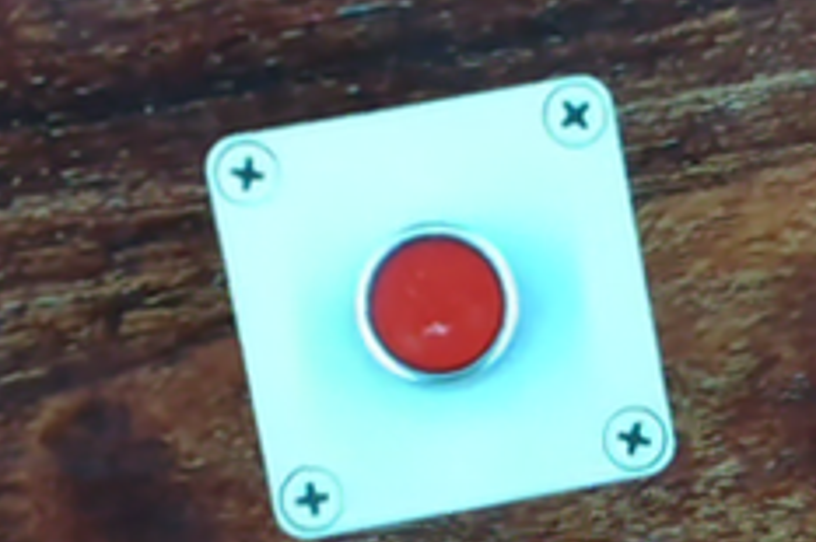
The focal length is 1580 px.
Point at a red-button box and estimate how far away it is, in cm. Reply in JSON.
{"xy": [446, 309], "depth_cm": 27.4}
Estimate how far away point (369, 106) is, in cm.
36.7
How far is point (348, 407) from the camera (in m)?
0.28
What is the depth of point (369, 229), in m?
0.28
